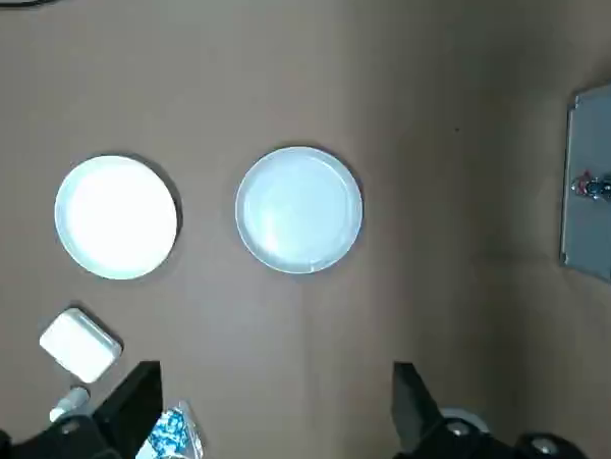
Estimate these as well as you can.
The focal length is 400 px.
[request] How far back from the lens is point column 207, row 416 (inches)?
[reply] Around 25.5in.
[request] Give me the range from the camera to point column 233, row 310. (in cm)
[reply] Its depth is about 61.8cm.
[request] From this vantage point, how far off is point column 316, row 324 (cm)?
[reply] Roughly 62.0cm.
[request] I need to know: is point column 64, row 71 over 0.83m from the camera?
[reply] Nope
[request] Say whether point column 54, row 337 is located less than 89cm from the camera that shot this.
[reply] Yep
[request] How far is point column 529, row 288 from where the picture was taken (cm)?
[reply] It's roughly 60.6cm from the lens.
